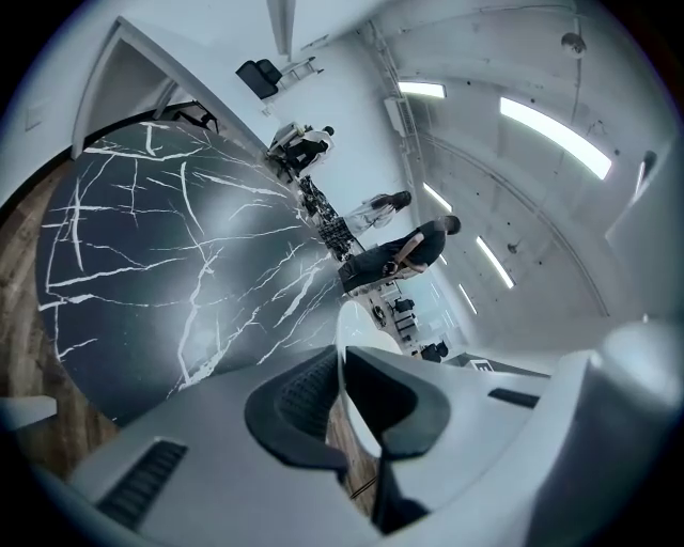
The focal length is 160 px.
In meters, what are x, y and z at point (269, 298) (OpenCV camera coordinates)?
(-0.137, 0.053, 0.295)

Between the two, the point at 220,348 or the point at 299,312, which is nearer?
the point at 220,348

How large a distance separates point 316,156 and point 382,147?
8.144 ft

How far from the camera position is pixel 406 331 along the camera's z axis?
5.693 metres

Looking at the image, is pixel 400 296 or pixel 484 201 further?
pixel 400 296

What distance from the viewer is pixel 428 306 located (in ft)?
18.628

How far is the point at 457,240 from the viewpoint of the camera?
15.961 feet

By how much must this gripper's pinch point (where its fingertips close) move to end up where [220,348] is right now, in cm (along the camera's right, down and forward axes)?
(-16.3, 4.7, 5.9)

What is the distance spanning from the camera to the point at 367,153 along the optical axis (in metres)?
3.751

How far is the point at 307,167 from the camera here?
2.521 m

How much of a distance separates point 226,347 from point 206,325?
39 mm

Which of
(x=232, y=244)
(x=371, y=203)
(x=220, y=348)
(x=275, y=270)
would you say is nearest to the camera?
(x=220, y=348)

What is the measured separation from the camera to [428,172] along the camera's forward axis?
4031 millimetres

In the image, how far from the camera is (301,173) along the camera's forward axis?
2.618m

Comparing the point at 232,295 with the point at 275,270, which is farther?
the point at 275,270

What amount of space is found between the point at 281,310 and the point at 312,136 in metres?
2.879

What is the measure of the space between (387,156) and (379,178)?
68.8cm

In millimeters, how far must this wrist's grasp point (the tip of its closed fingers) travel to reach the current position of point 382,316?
4081

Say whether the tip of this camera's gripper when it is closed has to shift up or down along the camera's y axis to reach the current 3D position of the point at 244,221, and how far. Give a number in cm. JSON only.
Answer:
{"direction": "up", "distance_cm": 16.4}

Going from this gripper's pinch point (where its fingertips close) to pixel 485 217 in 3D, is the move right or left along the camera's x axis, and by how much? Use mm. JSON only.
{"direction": "right", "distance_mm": 3612}

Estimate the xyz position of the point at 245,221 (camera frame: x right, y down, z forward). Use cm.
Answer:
(-21.4, -11.1, 32.3)

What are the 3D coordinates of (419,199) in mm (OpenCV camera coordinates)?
(2585, -2376, 4773)

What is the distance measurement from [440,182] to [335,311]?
541.8 cm

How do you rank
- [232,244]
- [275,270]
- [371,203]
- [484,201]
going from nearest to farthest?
[232,244] → [275,270] → [371,203] → [484,201]

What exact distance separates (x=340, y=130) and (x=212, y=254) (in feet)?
14.738

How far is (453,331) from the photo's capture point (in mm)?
5170

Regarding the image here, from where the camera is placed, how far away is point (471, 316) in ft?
17.816
